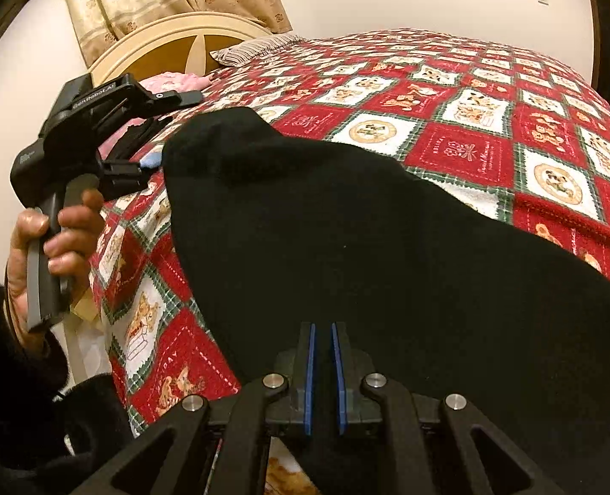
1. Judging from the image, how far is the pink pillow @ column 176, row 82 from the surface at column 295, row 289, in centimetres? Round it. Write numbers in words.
one hundred seventeen centimetres
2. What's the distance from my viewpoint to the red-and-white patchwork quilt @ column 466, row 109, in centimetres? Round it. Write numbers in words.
twenty-four centimetres
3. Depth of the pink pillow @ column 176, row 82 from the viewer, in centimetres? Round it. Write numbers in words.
eighty-six centimetres
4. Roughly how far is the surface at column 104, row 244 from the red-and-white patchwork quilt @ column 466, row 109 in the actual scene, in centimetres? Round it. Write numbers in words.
fifty-four centimetres
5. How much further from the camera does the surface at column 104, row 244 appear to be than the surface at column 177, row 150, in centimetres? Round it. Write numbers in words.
ten centimetres
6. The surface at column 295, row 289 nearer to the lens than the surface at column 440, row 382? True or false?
false
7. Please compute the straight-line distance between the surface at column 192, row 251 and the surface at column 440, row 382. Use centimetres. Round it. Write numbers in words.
seventeen centimetres
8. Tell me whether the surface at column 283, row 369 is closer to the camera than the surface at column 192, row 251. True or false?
true
